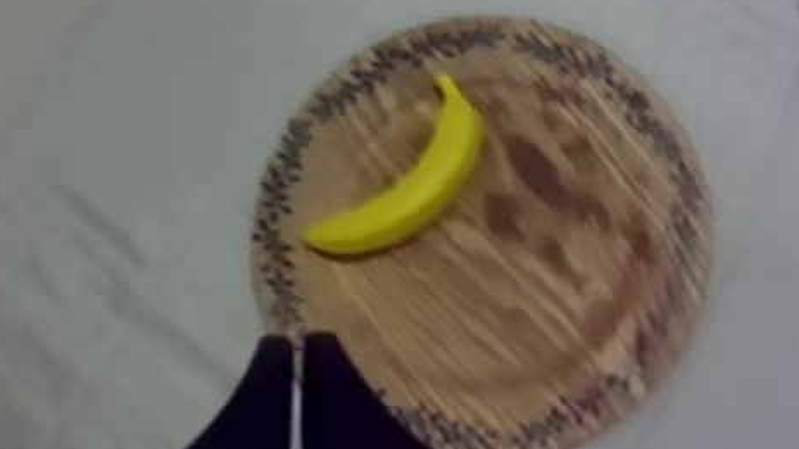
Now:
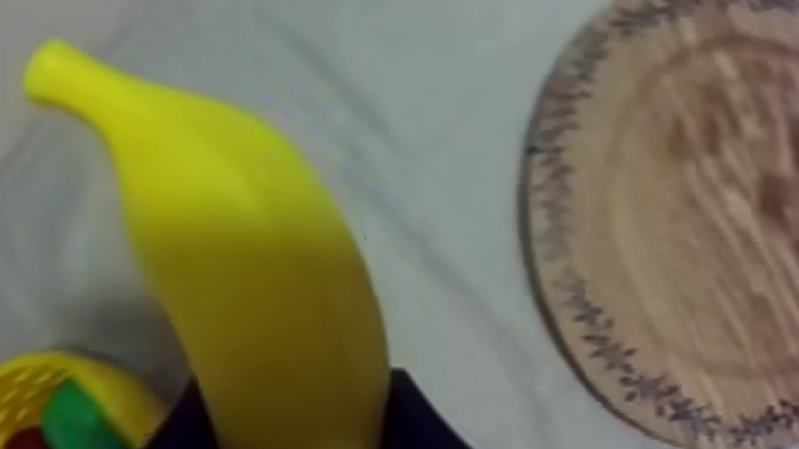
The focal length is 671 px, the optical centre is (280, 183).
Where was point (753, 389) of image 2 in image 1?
[527, 395]
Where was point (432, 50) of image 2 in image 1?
[170, 175]
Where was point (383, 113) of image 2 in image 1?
[140, 235]
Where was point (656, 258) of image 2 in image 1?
[391, 300]
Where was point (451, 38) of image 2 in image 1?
[184, 161]
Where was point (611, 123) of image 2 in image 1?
[324, 195]
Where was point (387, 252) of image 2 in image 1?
[160, 348]
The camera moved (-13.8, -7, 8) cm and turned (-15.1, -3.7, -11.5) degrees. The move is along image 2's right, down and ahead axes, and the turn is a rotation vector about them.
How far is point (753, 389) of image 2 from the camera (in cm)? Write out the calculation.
Match in image 1: (527, 395)
Lens distortion: too large to triangulate
Depth by eye ≈ 34.2 cm
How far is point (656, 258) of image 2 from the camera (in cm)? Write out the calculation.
Match in image 1: (391, 300)
Lens distortion: too large to triangulate
Depth by eye ≈ 37.3 cm
